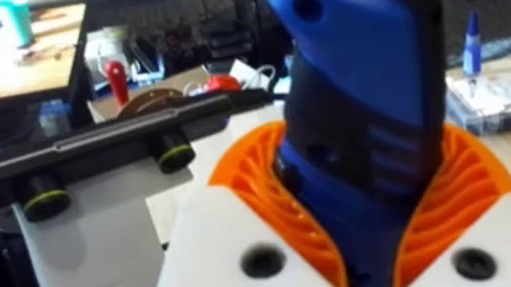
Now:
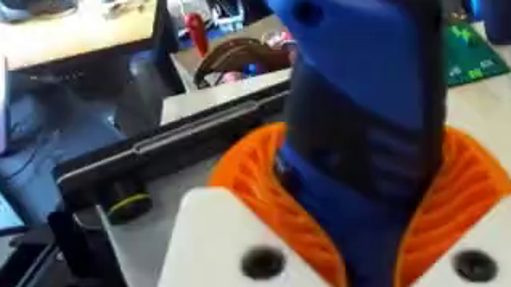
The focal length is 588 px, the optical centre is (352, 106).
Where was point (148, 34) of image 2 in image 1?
[64, 82]
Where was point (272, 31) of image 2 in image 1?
[194, 83]
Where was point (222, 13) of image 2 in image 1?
[141, 69]
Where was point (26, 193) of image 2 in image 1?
out of view
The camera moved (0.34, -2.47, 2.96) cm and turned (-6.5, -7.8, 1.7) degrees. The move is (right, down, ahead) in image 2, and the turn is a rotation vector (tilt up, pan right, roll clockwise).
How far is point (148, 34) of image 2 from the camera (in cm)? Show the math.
In image 1: (64, 82)
Lens distortion: small
Without the rotation = (64, 82) rotated by (6.5, 7.8, -1.7) degrees = (154, 25)
Shift in y = 25 - 34 = -9 px, too small to triangulate
Depth by eye ≈ 139.1 cm
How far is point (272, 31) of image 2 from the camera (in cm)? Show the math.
In image 1: (194, 83)
Lens distortion: small
Without the rotation = (194, 83) rotated by (6.5, 7.8, -1.7) degrees = (275, 21)
Shift in y = 21 - 31 = -10 px
Pixels from centre = 21 - 106 = -85 px
Depth = (focal length × move down - pixels from centre × move ahead) / shift = (588 × (-2.47) - (-85) × 2.96) / (-10) = (-1452.36 - (-251.6)) / (-10) = -1200.76 / (-10) = 120.1 cm
